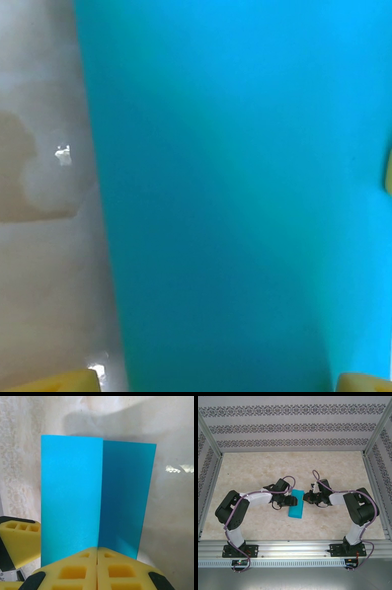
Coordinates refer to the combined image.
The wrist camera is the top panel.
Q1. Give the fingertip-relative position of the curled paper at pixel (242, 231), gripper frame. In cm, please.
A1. 0.6 cm right, 3.2 cm up, 2.1 cm forward

